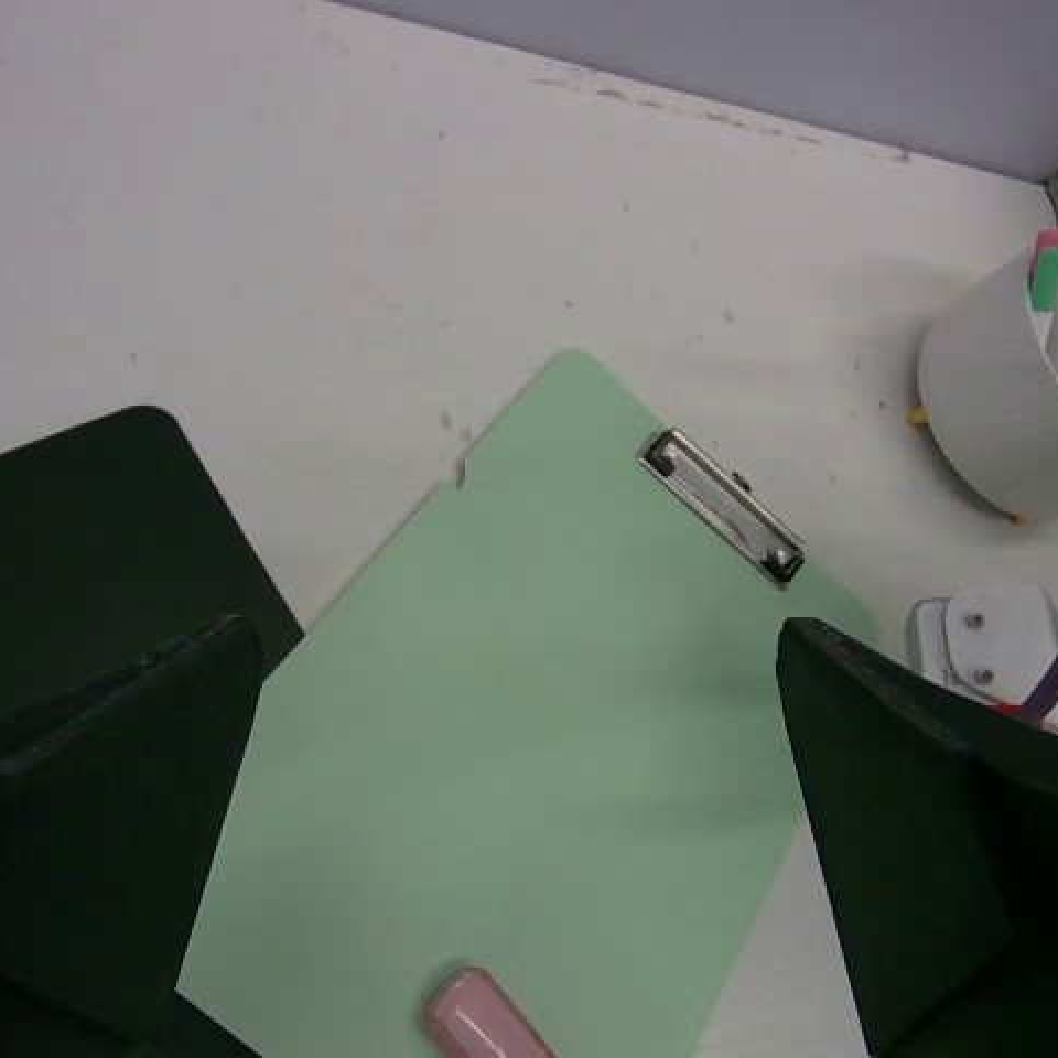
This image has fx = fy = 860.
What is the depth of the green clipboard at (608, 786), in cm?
36.6
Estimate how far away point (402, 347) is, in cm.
38.5
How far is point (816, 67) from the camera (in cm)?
51.9
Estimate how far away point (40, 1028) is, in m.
0.09
